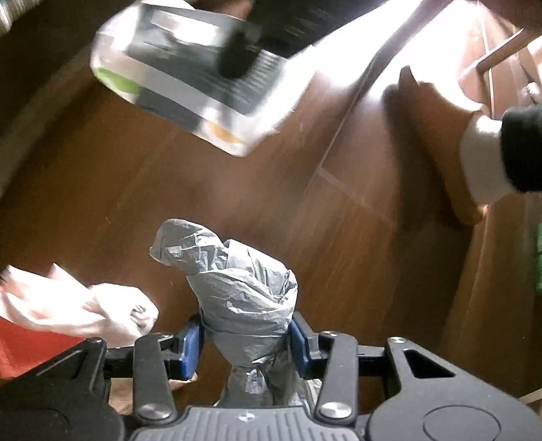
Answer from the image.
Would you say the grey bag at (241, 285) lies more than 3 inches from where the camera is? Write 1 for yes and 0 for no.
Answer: 1
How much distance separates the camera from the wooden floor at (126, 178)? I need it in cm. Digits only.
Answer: 27.5
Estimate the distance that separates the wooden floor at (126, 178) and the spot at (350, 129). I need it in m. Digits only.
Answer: 0.269
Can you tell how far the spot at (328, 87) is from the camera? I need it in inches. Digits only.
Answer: 15.0
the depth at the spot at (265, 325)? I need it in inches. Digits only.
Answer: 4.9
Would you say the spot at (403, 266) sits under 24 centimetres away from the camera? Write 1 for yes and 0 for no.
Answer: 0
